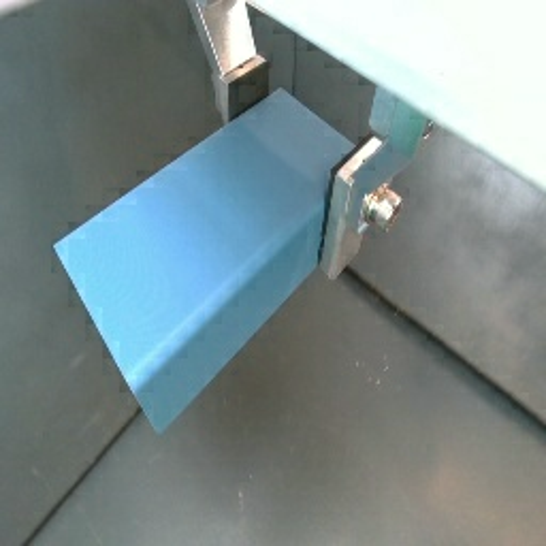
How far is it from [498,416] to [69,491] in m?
0.323

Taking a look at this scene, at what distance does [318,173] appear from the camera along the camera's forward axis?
13.2cm

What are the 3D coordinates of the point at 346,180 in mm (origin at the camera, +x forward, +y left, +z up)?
(113, -27, 24)

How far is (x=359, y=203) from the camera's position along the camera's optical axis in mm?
122

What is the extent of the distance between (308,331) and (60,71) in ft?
0.763

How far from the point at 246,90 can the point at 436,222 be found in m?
0.203

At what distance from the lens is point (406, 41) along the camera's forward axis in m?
0.066

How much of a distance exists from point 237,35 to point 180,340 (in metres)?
0.101

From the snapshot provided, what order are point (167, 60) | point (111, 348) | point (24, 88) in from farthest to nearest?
point (167, 60), point (24, 88), point (111, 348)

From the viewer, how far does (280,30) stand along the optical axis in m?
0.321

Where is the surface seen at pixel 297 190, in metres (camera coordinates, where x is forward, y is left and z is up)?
(0.127, -0.012, 0.024)

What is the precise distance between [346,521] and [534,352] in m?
0.172

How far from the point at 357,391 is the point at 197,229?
0.652 feet

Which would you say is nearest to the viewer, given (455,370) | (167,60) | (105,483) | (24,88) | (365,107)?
(24,88)

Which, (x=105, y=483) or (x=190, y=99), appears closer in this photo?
(x=105, y=483)

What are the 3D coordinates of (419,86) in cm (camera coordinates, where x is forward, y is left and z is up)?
(6.6, -3.0, 2.8)

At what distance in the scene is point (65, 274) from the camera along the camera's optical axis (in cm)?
22.2

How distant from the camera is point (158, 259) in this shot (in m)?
0.110

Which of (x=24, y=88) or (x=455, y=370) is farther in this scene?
(x=455, y=370)

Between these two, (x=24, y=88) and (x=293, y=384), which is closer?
(x=24, y=88)

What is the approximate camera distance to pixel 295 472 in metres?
0.241

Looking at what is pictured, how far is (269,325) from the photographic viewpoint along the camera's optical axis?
294 millimetres

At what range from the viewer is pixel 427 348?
0.941ft
